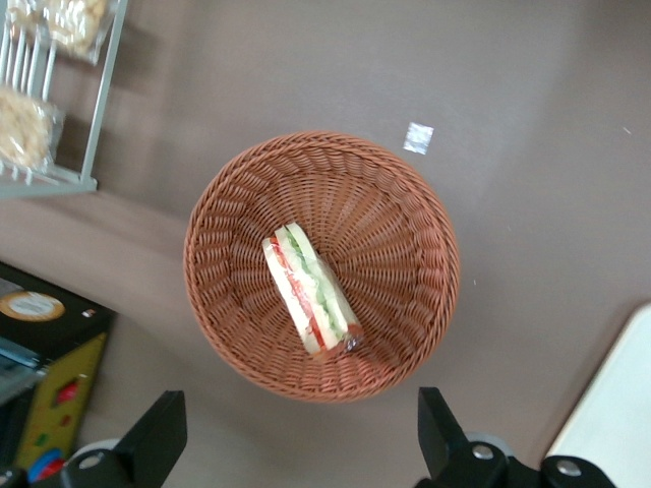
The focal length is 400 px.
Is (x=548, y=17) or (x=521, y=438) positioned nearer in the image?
(x=548, y=17)

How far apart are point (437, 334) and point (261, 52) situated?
36.1 cm

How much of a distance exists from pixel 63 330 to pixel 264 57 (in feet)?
1.234

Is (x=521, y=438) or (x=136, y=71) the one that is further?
(x=521, y=438)

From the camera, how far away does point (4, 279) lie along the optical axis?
0.481m

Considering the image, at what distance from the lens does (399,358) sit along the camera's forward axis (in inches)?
16.97

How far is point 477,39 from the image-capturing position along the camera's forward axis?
1.341ft

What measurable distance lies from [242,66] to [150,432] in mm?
416

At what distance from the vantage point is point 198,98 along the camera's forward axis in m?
0.450

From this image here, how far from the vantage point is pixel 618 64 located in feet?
1.311

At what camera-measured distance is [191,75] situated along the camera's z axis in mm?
446

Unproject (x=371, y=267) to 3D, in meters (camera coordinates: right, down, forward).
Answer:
(0.049, 0.021, 0.452)

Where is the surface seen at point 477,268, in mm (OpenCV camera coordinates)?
(171, 22, 452)

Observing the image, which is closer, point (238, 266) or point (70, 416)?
point (238, 266)

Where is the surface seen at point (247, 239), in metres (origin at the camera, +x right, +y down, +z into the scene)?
(-0.094, -0.012, 0.461)

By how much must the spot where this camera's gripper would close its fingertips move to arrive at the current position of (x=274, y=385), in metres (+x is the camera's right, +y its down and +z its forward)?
(-0.049, 0.101, 0.282)

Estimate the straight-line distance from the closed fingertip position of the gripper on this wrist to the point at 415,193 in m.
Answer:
0.269

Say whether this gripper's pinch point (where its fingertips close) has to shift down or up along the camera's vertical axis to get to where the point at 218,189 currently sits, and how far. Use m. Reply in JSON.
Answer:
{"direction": "up", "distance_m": 0.115}

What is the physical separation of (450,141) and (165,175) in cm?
33.2

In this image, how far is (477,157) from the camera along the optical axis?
1.409 feet

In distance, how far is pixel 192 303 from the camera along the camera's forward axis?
0.438 metres

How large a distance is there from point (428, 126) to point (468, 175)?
69 mm

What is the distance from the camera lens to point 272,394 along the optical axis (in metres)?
0.510

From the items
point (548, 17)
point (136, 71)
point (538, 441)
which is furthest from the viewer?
point (538, 441)

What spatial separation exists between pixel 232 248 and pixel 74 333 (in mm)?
197

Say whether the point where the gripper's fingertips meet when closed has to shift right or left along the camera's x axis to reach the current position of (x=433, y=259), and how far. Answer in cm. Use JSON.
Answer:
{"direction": "right", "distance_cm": 12.3}

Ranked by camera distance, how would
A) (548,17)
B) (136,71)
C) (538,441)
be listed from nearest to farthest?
(548,17)
(136,71)
(538,441)
